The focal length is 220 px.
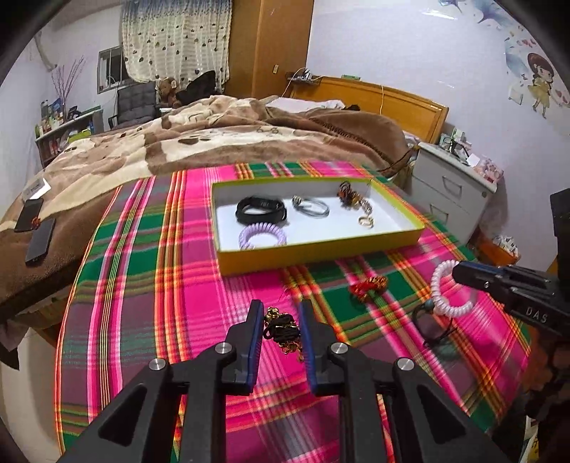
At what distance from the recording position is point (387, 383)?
60 mm

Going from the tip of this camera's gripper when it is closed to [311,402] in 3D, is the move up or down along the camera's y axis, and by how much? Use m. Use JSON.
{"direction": "down", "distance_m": 0.079}

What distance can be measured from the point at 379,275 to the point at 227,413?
211 mm

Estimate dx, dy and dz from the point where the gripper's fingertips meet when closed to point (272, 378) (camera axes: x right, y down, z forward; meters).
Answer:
(-0.007, 0.063, 0.014)

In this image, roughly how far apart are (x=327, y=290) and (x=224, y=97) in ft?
4.926

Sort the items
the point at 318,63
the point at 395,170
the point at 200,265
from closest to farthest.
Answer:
the point at 200,265
the point at 395,170
the point at 318,63

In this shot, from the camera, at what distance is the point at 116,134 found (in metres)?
0.899

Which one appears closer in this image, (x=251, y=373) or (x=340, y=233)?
(x=251, y=373)

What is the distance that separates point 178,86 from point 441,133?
250.0 centimetres

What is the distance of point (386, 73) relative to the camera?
104.5 centimetres

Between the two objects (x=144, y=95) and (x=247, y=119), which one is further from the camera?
(x=144, y=95)

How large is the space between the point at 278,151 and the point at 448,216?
767 mm

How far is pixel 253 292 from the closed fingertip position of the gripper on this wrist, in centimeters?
7.9

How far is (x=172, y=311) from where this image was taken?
0.573 ft

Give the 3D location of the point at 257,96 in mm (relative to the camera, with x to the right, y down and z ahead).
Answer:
(-237, -1407, 1660)

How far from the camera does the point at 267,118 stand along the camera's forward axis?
1.178 m

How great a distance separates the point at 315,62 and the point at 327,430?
2.370 meters

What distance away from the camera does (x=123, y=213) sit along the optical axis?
274 mm

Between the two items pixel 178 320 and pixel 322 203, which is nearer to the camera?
pixel 178 320

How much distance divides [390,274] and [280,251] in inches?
5.42

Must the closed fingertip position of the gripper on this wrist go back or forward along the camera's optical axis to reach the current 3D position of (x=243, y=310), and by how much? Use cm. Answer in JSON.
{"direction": "forward", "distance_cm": 5.7}

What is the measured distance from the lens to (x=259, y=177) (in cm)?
39.4

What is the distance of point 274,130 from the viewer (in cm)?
93.1

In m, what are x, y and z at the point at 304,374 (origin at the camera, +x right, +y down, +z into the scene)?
(0.017, 0.097, 0.149)

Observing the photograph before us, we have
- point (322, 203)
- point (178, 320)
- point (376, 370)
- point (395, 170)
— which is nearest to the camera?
point (376, 370)

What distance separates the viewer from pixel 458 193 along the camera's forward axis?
680 millimetres

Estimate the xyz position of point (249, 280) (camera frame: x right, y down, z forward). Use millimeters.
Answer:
(-33, 31, 214)
